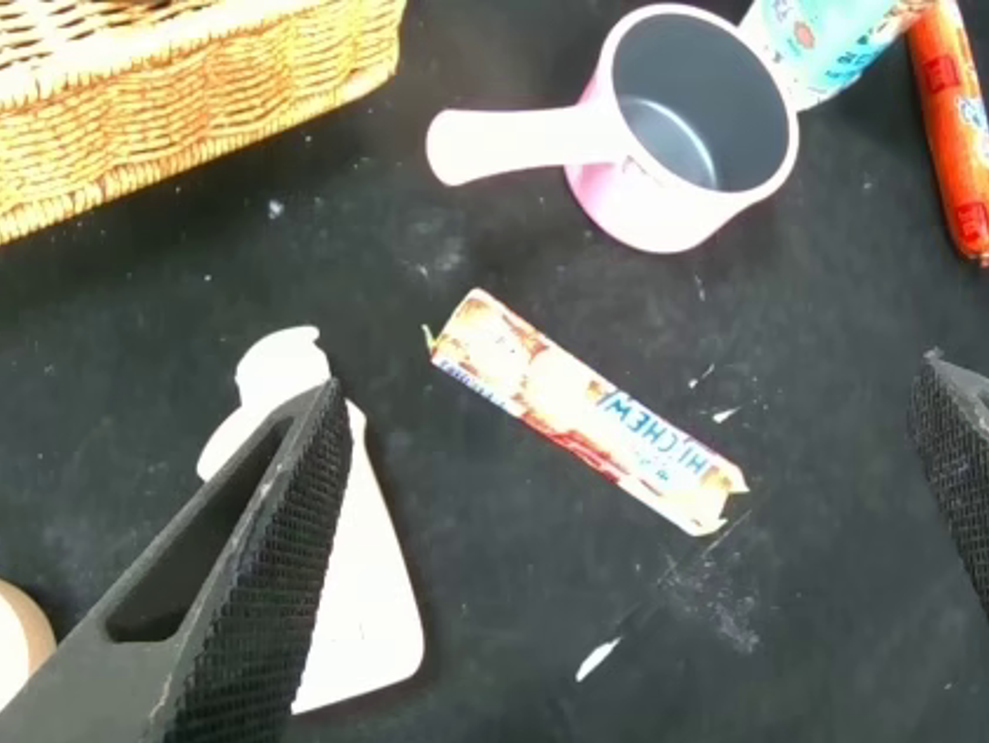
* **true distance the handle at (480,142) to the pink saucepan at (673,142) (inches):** 5.3
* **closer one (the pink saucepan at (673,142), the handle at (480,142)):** handle
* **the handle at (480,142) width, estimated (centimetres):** 1.9
